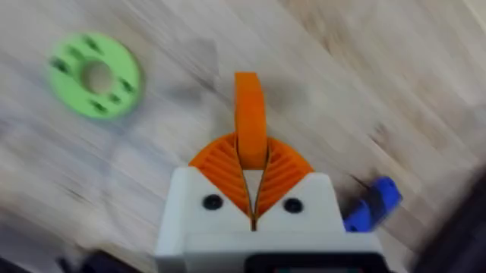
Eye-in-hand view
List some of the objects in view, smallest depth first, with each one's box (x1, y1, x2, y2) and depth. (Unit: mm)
- green plastic disc: [49, 33, 141, 119]; 290 mm
- blue plastic part: [344, 177, 402, 232]; 388 mm

